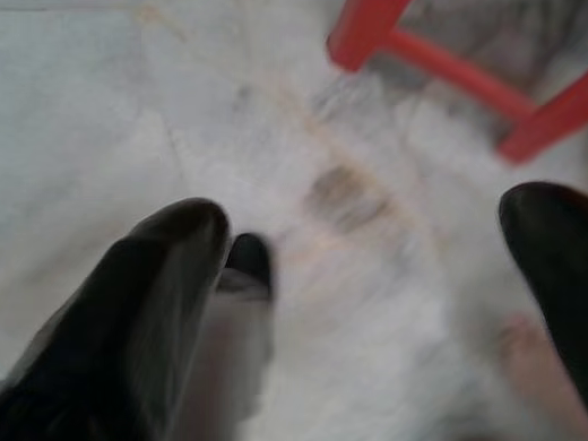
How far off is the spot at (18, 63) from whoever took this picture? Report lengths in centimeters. About 64.3 cm.
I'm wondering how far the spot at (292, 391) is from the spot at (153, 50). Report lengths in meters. About 0.520 m, straight-line.
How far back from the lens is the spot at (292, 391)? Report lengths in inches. Depth: 25.4 in.
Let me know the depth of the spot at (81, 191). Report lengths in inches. The camera is 25.3 in from the spot at (81, 191).
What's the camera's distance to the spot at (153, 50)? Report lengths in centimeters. I'd say 64.4 cm.
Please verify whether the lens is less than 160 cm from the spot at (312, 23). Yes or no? yes
